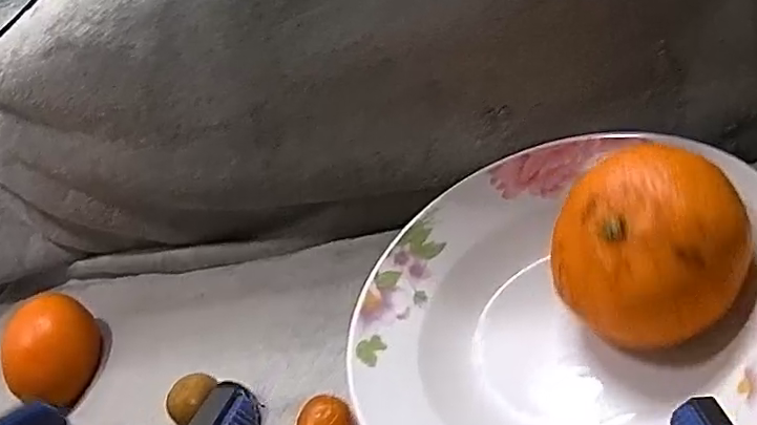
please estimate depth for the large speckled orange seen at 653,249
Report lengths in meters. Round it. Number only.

0.20

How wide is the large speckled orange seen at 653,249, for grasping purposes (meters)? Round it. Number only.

0.07

